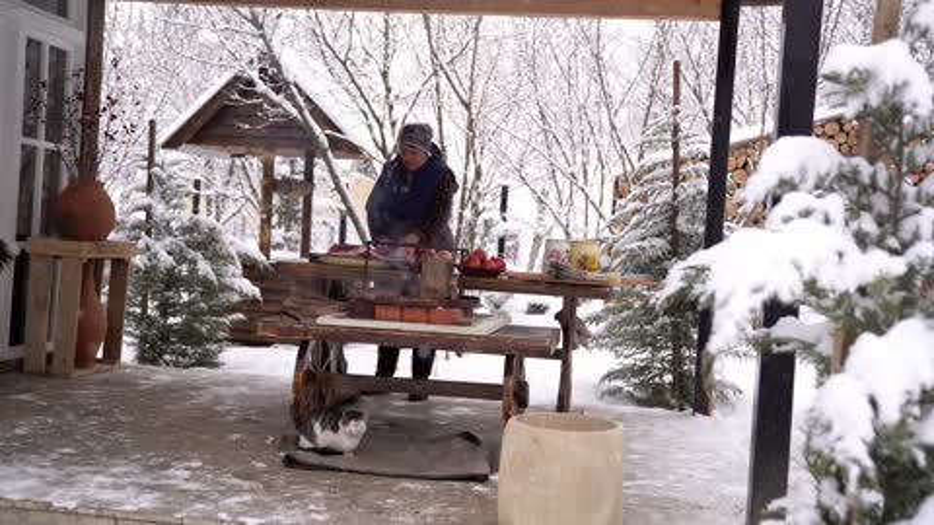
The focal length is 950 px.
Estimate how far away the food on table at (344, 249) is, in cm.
505.7
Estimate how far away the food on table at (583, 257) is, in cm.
516.4
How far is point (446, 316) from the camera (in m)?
3.90
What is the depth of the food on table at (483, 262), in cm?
502.3
